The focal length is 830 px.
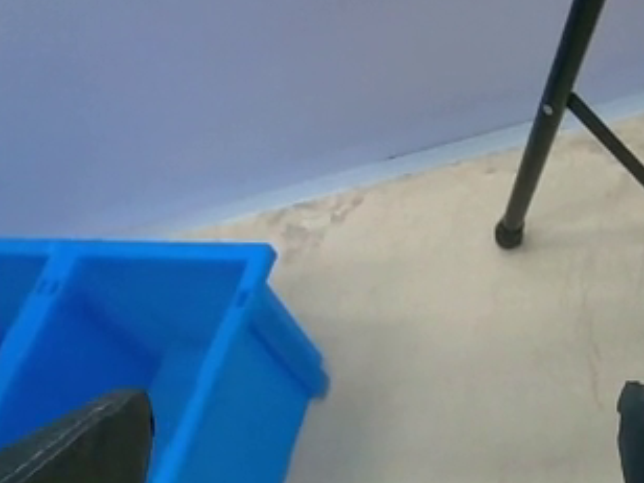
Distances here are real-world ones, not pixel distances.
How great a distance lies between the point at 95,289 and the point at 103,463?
16.76 inches

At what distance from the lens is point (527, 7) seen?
0.550 m

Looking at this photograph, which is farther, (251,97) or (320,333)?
(251,97)

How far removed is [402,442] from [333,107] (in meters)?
0.262

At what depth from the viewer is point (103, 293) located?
541 millimetres

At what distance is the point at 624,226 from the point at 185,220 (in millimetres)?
353

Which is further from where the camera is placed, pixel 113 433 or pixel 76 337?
pixel 76 337

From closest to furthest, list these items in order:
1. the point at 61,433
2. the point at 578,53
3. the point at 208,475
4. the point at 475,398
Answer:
the point at 61,433 → the point at 578,53 → the point at 208,475 → the point at 475,398

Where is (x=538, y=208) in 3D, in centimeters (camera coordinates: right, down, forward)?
(14.5, -2.2, 54.7)

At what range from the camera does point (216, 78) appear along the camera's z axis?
60.9cm

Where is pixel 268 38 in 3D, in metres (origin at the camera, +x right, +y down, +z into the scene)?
(-0.036, -0.139, 0.582)

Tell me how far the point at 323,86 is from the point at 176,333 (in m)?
0.205

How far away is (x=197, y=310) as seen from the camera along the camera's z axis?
535 mm

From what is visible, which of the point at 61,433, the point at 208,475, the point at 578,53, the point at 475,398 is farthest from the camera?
the point at 475,398

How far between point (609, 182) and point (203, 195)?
322 millimetres

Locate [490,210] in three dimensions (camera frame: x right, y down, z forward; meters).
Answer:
(0.116, -0.021, 0.564)

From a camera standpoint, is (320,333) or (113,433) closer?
(113,433)

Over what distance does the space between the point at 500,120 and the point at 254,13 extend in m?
0.194

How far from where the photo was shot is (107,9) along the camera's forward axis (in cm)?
57.2

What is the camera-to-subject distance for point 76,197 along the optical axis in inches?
27.93

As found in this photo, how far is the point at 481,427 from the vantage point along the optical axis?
0.467 m

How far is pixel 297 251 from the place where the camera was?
2.011 feet

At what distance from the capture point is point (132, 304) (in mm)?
549
